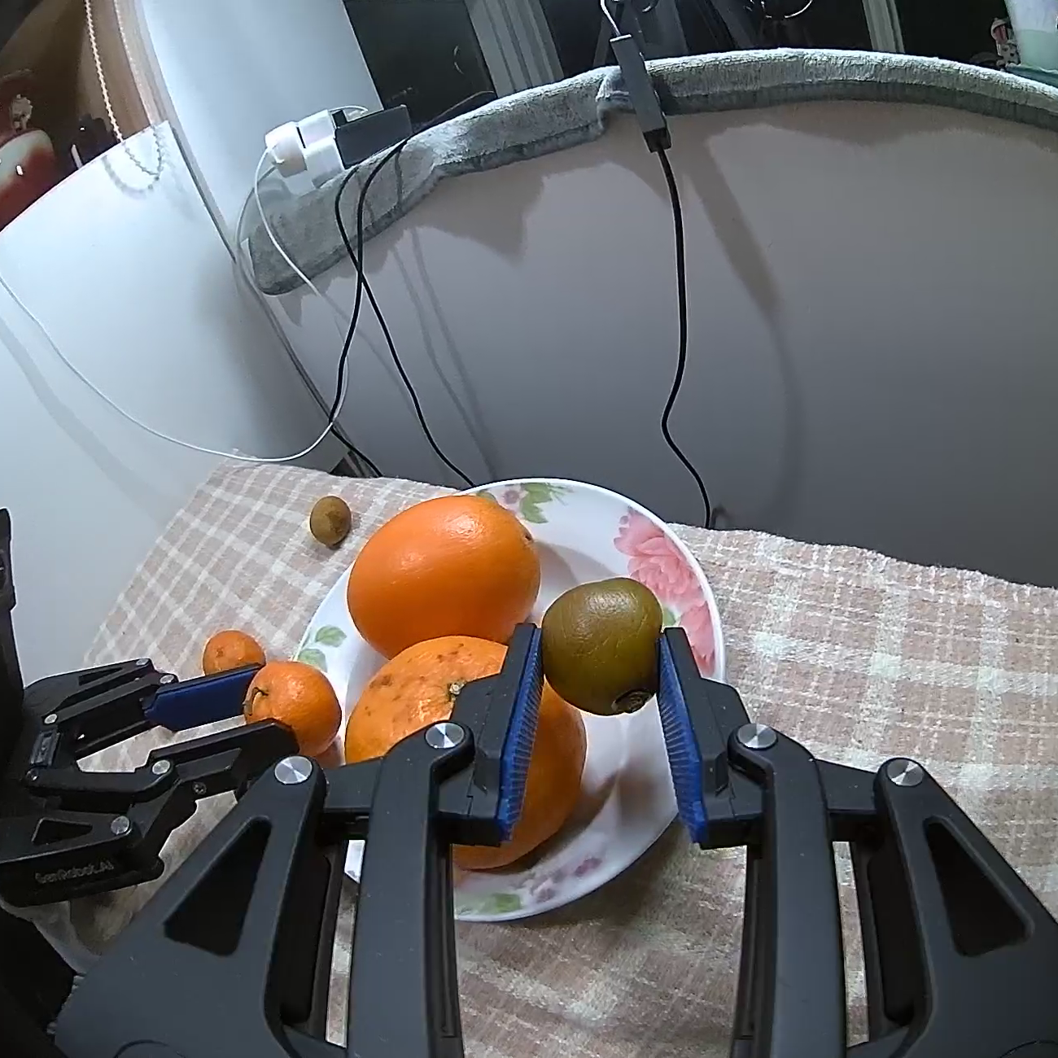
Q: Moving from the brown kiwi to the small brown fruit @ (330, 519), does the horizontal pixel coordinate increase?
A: No
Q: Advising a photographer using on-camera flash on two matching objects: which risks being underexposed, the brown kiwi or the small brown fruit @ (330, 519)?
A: The small brown fruit
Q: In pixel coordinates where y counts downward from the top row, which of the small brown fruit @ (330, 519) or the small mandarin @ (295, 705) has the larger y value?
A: The small mandarin
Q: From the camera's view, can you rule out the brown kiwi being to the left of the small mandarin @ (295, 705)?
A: Yes
